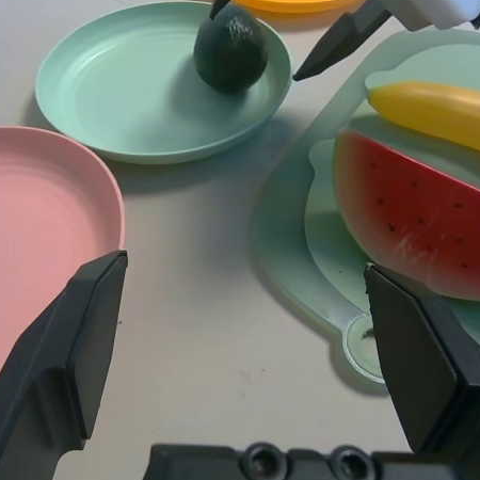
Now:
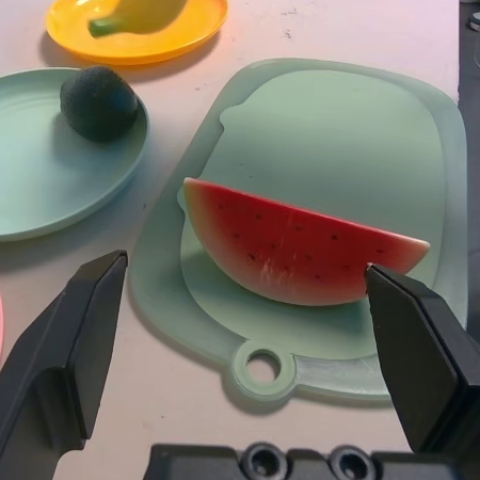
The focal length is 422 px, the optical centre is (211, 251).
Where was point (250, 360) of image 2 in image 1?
[365, 335]
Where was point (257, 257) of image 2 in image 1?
[397, 230]
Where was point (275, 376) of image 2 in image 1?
hidden
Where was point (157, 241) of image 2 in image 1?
[280, 195]
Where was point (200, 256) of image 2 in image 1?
[329, 217]
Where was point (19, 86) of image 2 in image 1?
[163, 17]
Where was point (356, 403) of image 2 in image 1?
hidden
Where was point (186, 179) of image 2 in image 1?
[342, 130]
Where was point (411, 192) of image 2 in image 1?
out of view
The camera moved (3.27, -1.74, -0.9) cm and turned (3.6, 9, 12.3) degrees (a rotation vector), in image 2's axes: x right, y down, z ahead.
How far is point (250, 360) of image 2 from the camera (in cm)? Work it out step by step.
Same point in image 1: (365, 335)
Lens distortion: small
Corrected for the turn = (365, 335) rotated by (-3.6, -9, -12.3) degrees = (312, 331)
Disparity in x = 312 - 250 = 62 px
Pixels from centre = 312 - 211 = 101 px
Depth = (focal length * move right - pixels from centre * move ahead) / disparity = (422 * 3.27 - 101 * (-0.9)) / 62 = (1379.94 - (-90.9)) / 62 = 1470.84 / 62 = 23.7 cm
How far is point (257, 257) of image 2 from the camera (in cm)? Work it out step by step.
Same point in image 1: (397, 230)
Lens distortion: small
Corrected for the turn = (397, 230) rotated by (-3.6, -9, -12.3) degrees = (317, 227)
Disparity in x = 317 - 257 = 60 px
Pixels from centre = 317 - 211 = 106 px
Depth = (focal length * move right - pixels from centre * move ahead) / disparity = (422 * 3.27 - 106 * (-0.9)) / 60 = (1379.94 - (-95.4)) / 60 = 1475.34 / 60 = 24.6 cm
